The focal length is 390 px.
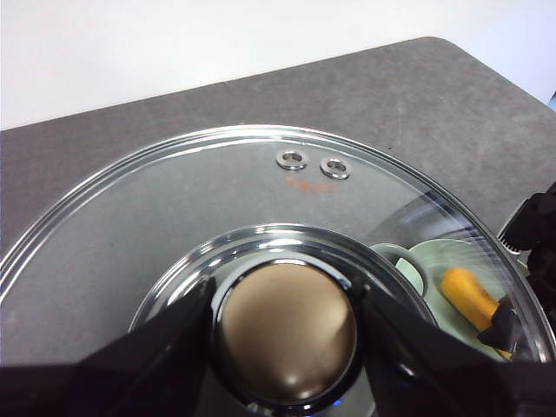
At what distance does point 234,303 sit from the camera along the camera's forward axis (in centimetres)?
11.5

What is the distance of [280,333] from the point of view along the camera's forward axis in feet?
0.363

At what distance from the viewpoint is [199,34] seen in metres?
0.667

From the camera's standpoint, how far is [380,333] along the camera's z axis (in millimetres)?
107

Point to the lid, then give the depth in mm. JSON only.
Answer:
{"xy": [175, 209], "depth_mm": 493}

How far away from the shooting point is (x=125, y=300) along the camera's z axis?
45.1 centimetres

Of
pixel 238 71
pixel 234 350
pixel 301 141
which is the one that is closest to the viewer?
pixel 234 350

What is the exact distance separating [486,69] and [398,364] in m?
0.963

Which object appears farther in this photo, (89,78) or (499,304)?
(89,78)

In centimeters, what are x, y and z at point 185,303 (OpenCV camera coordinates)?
(-2.7, 2.6, 10.9)

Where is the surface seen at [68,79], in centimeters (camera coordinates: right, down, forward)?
(-33.5, -20.1, 61.4)

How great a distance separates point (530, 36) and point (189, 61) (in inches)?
36.75

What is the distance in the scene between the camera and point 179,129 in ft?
2.198

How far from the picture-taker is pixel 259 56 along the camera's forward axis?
0.755 metres

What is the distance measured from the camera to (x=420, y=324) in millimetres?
95

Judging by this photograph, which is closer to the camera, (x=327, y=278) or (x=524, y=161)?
(x=327, y=278)

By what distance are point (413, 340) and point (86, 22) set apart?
2.125ft

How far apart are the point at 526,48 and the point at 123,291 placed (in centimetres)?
119.9
